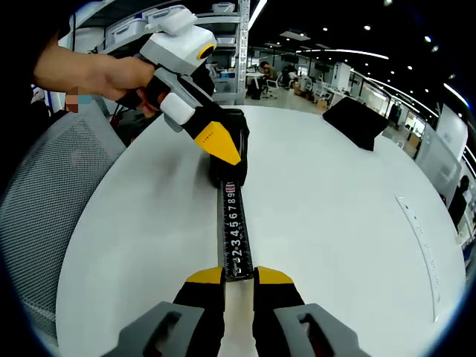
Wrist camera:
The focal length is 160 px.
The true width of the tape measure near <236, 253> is 0.023m.
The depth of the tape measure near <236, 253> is 0.119m.
